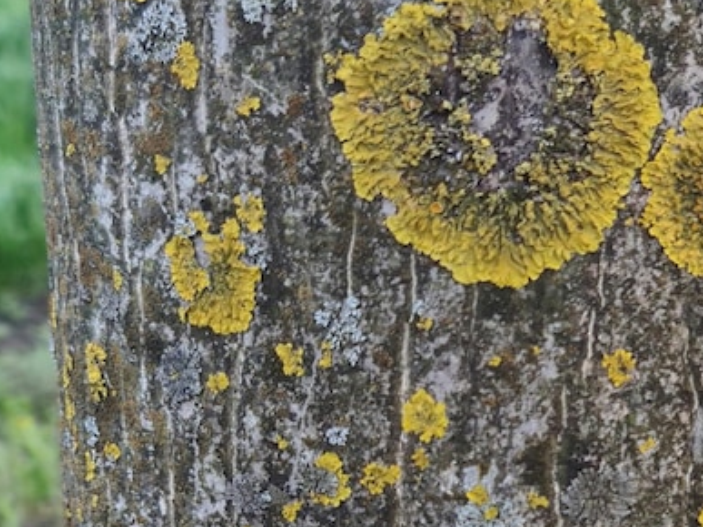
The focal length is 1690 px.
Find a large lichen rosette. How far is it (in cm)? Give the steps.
Pixel: (498, 120)
Opposite edges: (364, 40), (622, 200)
Size in pixels = √((622 - 364)² + (200 - 40)²) = 304 px
Physical size ≈ 4.8 cm
Distance from the camera = focal length · physical size / size in pixels = 1690 · 4.8 / 304 = 26.7 cm
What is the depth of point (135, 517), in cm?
29.4
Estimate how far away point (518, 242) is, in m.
0.269
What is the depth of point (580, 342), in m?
0.272
